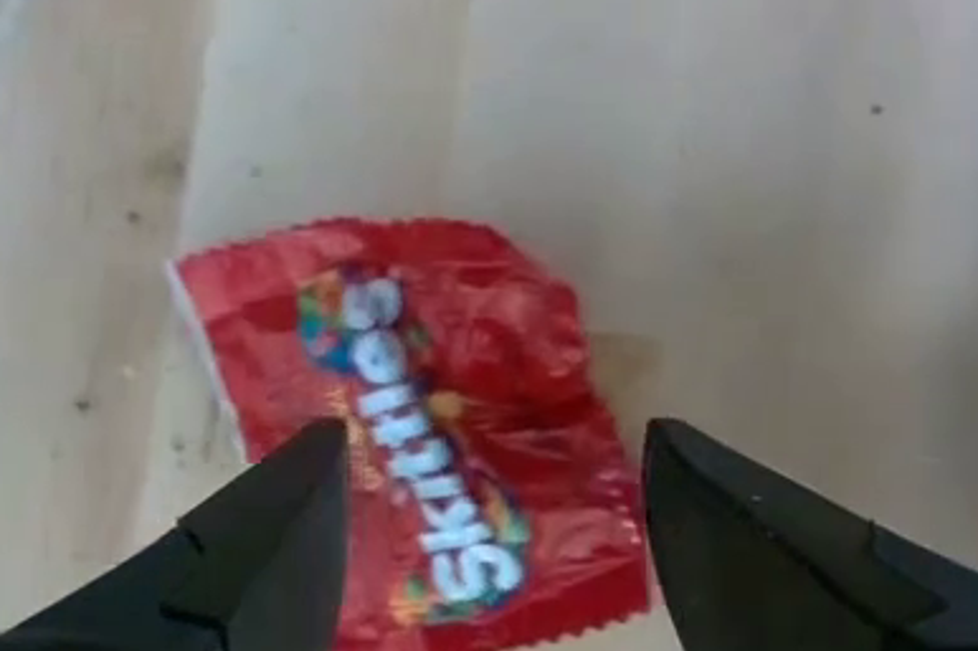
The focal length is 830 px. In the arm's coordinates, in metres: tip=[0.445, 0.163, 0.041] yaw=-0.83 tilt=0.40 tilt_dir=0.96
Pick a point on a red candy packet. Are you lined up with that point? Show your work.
Red candy packet: at (388, 322)
Going straight down, the gripper lands at: (519, 445)
Error right in the image ≈ -0.021 m
Error up in the image ≈ 0.020 m
Image right, in the arm's axes = (cos(yaw), sin(yaw)) = (cos(-0.83), sin(-0.83)) = (0.675, -0.738)
Image up, in the arm's axes = (-sin(yaw), cos(yaw)) = (0.738, 0.675)
Move = error right × image right + error up × image up = -0.021 × (0.675, -0.738) + 0.020 × (0.738, 0.675) = (0.001, 0.029) m
Target = tip + move = (0.445, 0.163) + (0.001, 0.029) = (0.446, 0.192) m
Length of the move = √(0.001² + 0.029²) = 0.029 m
Lined up (within 0.02 m)? 0.029 ≥ 0.02, so no
